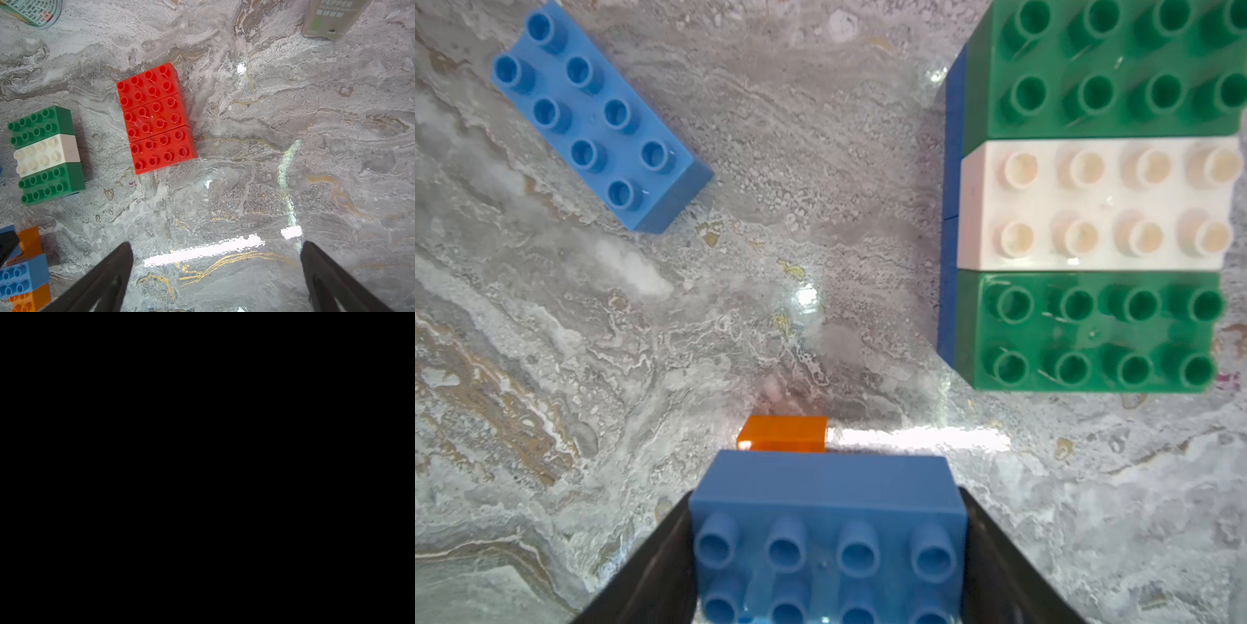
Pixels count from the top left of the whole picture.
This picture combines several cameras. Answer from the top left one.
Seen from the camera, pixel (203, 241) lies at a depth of 21.0 centimeters.
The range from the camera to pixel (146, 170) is 18.4 centimeters.
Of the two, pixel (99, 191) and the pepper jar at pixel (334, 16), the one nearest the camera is the pepper jar at pixel (334, 16).
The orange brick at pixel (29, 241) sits 24.6 centimeters from the camera.
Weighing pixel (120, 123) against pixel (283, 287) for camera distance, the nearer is pixel (283, 287).
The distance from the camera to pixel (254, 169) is 20.0 centimeters.
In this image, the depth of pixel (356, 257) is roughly 17.7 centimeters.
